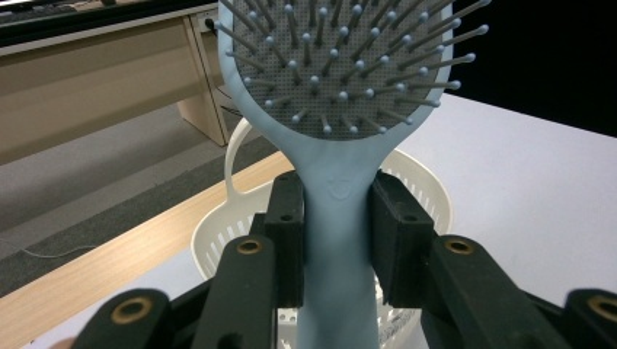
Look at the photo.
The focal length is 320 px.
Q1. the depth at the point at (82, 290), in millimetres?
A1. 317 millimetres.

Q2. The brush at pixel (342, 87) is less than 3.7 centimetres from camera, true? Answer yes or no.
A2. No.

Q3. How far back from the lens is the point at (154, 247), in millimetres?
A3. 353 millimetres, roughly.

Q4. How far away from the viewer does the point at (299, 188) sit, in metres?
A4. It's about 0.094 metres away.

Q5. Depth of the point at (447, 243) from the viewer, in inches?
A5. Roughly 2.8 inches.

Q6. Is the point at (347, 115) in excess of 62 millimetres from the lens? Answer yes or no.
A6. Yes.

